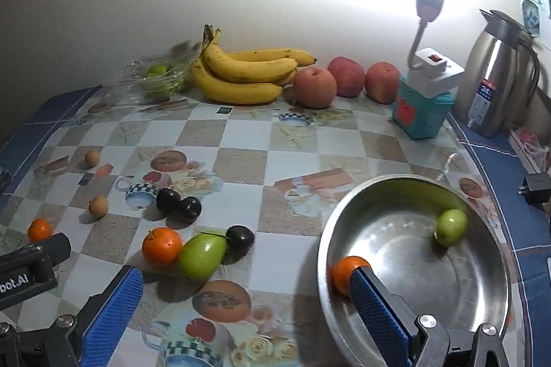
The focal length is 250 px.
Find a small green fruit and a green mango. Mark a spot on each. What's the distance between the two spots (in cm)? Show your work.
Small green fruit: pixel (452, 222), depth: about 20.1 cm
Green mango: pixel (200, 256), depth: about 20.9 cm
Gap across the image: about 26.0 cm
Depth gap = 20.9 - 20.1 = 0.8 cm
Total distance = sqrt(gap across the image^2 + depth gap^2) = sqrt(26.0^2 + 0.8^2) = 26.0 cm
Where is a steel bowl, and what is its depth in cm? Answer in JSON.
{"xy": [384, 222], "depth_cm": 24.9}
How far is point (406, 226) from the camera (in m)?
0.242
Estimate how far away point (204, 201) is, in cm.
28.7
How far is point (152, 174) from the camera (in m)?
0.322
